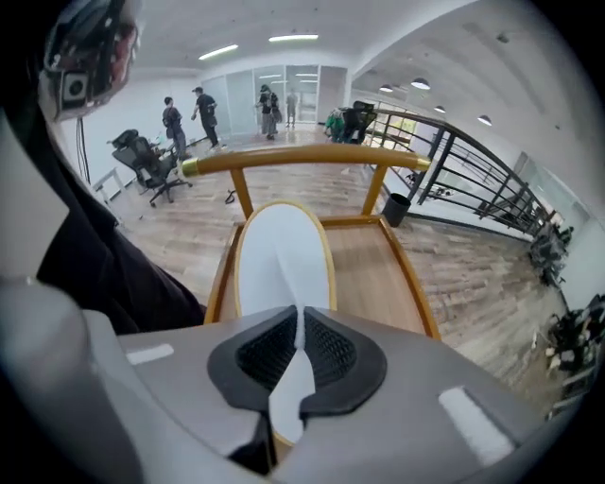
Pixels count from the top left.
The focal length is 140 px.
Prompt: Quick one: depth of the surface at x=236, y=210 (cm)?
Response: 139.1 cm

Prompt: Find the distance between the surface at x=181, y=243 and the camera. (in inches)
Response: 43.5 in

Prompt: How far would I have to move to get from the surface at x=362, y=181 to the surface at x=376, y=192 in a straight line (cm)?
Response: 188.9 cm

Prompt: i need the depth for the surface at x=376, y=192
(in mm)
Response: 231 mm

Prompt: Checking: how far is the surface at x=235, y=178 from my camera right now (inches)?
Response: 7.7 in

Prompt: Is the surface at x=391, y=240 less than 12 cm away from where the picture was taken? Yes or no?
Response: no

